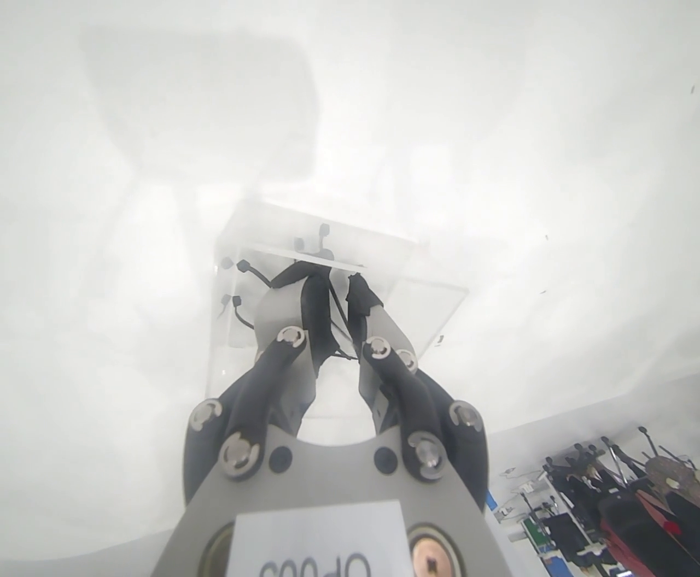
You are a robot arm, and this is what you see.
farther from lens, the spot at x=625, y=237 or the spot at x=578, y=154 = The spot at x=625, y=237.
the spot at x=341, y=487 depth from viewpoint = 0.061m.
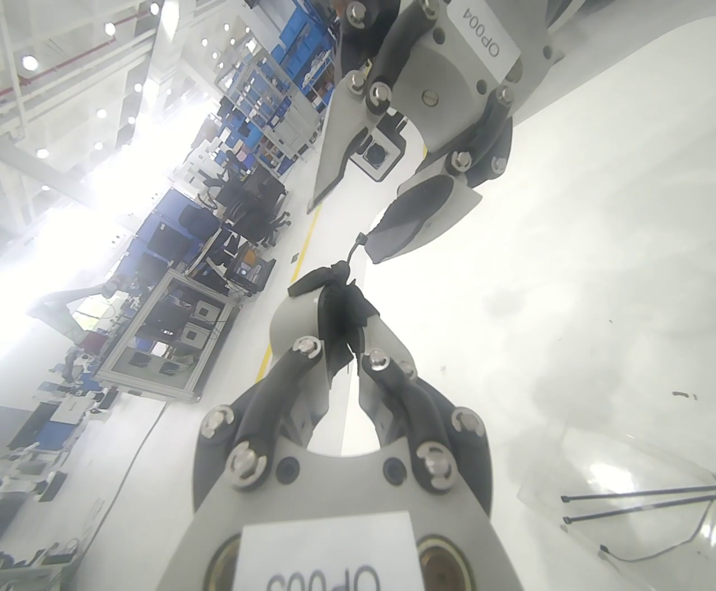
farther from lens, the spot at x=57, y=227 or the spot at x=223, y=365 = The spot at x=57, y=227.
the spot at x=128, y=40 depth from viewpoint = 5.869m.
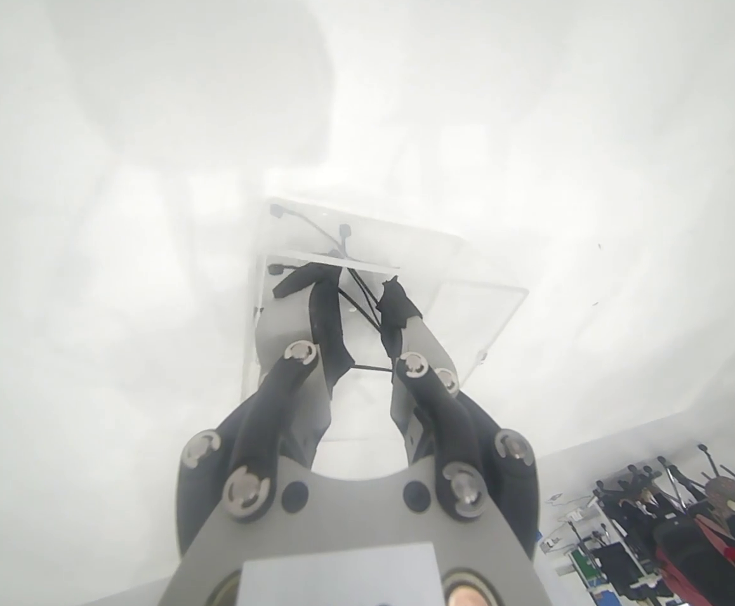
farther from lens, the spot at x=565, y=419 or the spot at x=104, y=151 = The spot at x=565, y=419.
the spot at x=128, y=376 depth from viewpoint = 0.141m.
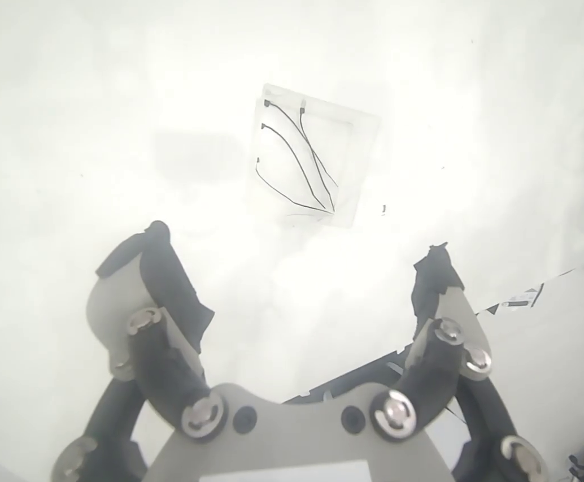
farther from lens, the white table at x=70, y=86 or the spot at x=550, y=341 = The spot at x=550, y=341.
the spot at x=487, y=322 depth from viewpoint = 1.431m.
